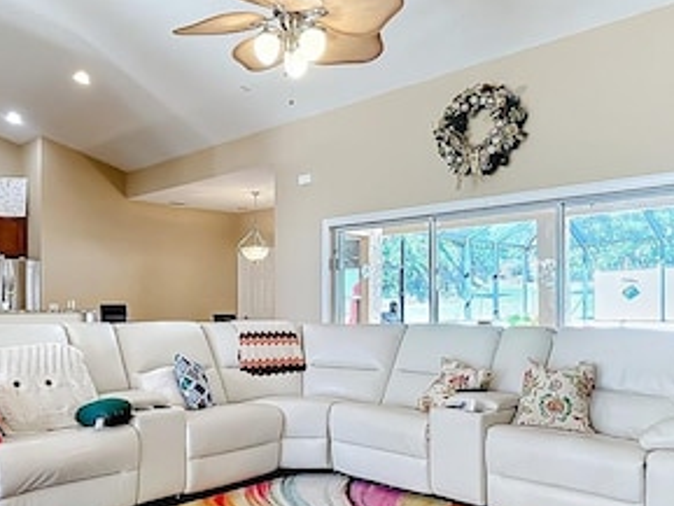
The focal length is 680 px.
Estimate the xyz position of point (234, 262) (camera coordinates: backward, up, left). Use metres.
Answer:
(-10.38, -0.17, 1.62)

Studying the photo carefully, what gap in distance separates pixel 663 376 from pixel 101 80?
5.60 metres

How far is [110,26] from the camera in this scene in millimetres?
5741

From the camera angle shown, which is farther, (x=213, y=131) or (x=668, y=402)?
(x=213, y=131)

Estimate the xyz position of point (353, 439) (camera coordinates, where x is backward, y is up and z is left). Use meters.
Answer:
(-4.12, -1.16, -0.09)

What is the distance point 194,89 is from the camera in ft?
22.1

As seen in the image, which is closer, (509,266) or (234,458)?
(234,458)

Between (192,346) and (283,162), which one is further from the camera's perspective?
(283,162)

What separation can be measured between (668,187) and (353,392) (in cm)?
248

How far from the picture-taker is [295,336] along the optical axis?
5001mm

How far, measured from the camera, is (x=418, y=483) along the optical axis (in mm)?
3788

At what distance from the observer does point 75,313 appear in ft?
21.9

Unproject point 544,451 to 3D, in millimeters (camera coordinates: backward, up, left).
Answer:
(-3309, -968, -986)

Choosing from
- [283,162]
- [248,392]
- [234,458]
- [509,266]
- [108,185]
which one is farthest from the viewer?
[108,185]

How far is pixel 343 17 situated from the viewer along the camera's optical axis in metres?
3.00

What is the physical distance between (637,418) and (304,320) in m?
3.78

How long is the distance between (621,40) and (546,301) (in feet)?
6.16

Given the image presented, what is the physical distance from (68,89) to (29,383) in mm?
4411

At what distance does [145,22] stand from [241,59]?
2708 millimetres

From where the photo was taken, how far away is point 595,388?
377 centimetres

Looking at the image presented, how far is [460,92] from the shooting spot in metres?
5.76

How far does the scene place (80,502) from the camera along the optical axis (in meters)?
3.09

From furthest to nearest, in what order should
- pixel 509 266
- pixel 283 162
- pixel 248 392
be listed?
pixel 283 162, pixel 509 266, pixel 248 392
